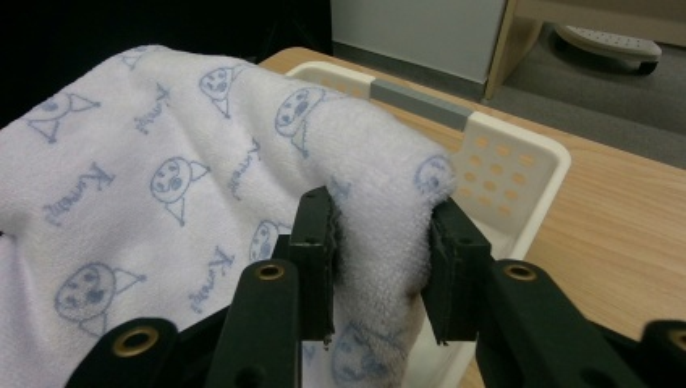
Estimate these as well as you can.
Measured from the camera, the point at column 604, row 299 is 22.4 centimeters away.
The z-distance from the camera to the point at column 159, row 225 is 12.8 centimeters.
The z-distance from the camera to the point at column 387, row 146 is 9.1 centimeters.
